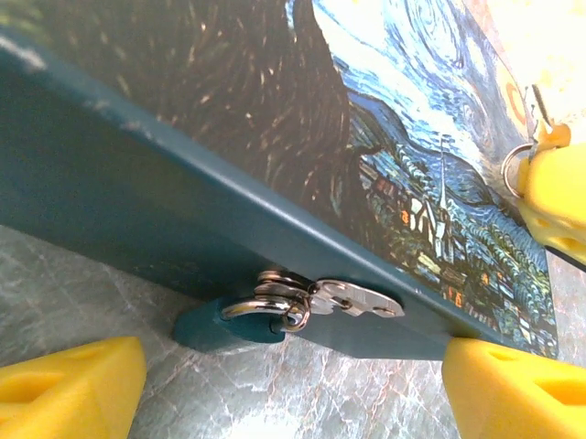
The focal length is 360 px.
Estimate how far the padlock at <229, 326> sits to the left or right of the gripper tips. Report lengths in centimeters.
1.6 cm to the left
